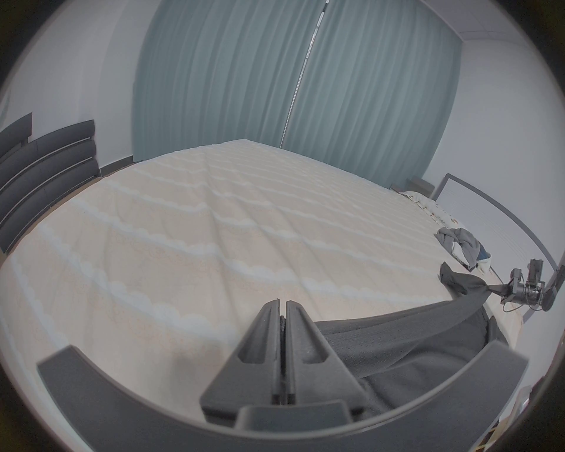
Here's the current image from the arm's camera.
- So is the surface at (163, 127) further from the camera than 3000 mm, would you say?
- no
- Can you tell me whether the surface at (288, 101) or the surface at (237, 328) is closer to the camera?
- the surface at (237, 328)
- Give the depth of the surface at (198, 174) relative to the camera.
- ~330 mm
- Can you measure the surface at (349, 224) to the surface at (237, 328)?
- ~300 mm
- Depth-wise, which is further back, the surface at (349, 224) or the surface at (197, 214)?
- the surface at (349, 224)
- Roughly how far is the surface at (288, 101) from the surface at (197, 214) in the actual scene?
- ~1342 mm
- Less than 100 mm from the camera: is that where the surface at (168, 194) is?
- no
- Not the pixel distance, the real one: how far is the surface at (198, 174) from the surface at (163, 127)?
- ~1568 mm
